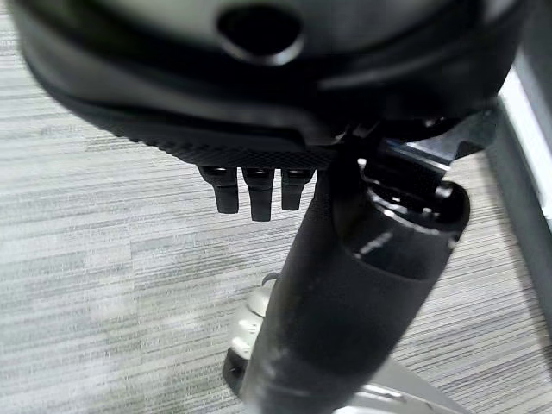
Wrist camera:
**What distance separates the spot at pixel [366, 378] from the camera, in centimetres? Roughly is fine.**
7

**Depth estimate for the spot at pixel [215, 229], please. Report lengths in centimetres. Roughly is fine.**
57

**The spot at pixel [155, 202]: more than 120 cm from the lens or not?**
no

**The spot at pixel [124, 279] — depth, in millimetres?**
514

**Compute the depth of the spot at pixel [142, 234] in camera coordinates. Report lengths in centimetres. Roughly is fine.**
54

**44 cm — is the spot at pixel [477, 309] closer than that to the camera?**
no

